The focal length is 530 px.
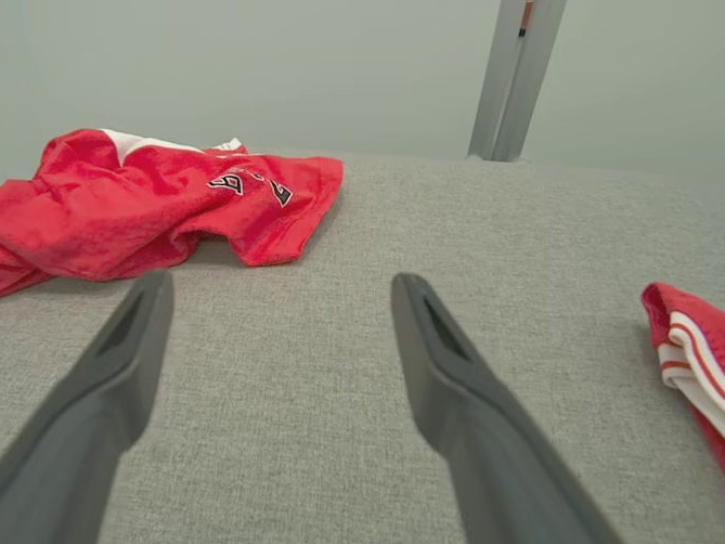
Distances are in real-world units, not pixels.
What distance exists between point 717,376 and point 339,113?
1.990ft

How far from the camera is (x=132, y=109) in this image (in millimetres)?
739

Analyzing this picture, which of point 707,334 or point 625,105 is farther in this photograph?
point 625,105

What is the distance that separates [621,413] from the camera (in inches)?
10.21

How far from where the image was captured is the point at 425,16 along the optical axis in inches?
27.39

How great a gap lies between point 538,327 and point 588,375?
34 mm

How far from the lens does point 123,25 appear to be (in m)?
0.67

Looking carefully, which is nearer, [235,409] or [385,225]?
[235,409]

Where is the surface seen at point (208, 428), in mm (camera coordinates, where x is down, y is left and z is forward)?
(70, 68, 228)

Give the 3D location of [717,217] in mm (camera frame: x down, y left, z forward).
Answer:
(-40, -253, 425)

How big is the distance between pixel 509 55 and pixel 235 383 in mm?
642

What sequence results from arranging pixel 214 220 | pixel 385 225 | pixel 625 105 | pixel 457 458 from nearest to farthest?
1. pixel 457 458
2. pixel 214 220
3. pixel 385 225
4. pixel 625 105

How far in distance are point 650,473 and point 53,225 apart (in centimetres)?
31.0

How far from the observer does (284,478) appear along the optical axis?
0.706 ft

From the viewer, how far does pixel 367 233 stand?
1.166ft

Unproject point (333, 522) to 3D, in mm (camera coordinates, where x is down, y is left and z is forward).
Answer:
(96, 11, 205)

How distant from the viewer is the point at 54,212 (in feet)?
0.93

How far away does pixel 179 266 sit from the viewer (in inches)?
12.26

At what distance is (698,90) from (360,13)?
0.46 metres

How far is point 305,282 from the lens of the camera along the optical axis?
0.31 meters

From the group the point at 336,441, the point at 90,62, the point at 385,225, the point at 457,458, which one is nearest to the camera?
the point at 457,458

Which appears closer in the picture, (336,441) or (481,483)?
(481,483)

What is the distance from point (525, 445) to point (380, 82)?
726mm
